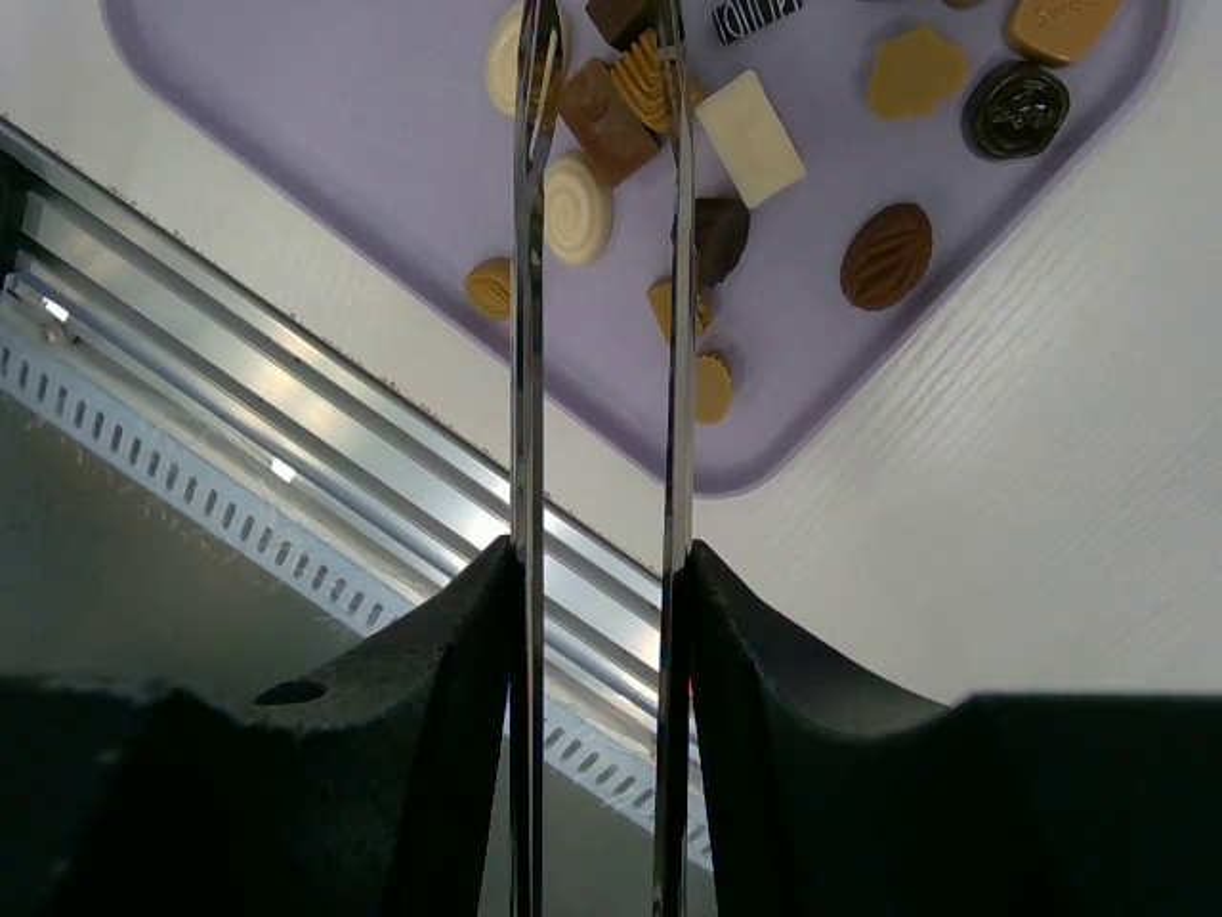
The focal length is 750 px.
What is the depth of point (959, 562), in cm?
29.0
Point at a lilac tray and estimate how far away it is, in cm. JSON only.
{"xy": [354, 100], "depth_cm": 27.1}
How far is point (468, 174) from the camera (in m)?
0.272
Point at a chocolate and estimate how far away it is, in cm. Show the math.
Location: (1016, 113)
Edges: (977, 88), (1053, 139)
Apparent size = sqrt((1053 - 977)**2 + (139 - 88)**2) = 92 px
Real size ~ 2.6 cm
Depth = focal length * real size / apparent size = 750 * 2.6 / 92 = 21.2 cm
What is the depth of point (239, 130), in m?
0.286
